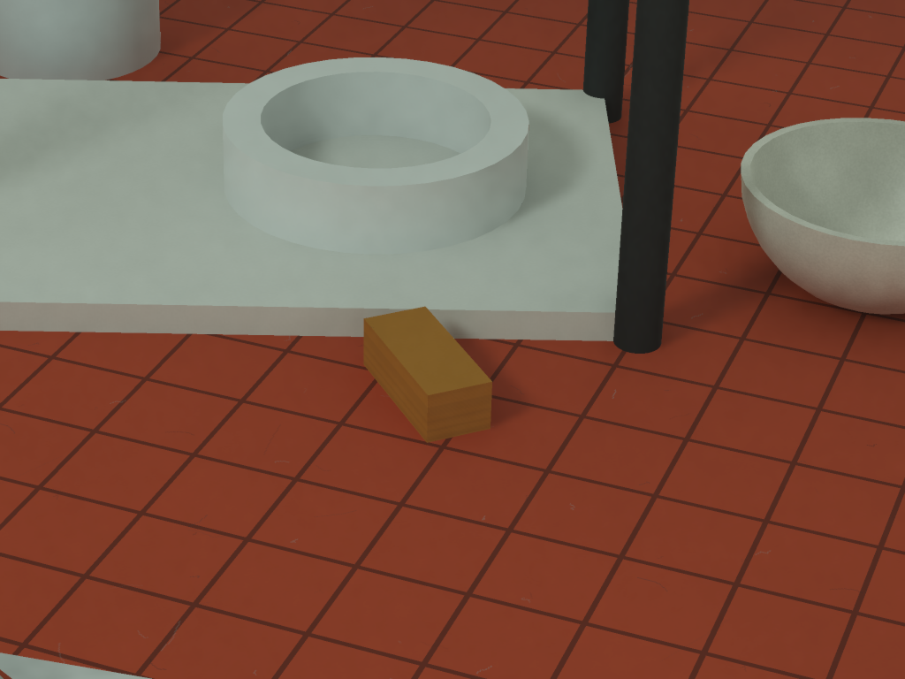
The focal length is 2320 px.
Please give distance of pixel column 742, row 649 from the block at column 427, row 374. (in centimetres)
13.2 centimeters
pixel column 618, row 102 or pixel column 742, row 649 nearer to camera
pixel column 742, row 649
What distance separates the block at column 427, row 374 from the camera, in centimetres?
66.0 centimeters
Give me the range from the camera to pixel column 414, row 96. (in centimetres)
80.2 centimeters
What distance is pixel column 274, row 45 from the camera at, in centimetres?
90.3 centimeters
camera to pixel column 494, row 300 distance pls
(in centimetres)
71.1 centimeters
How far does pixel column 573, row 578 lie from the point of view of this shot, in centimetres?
60.4 centimeters
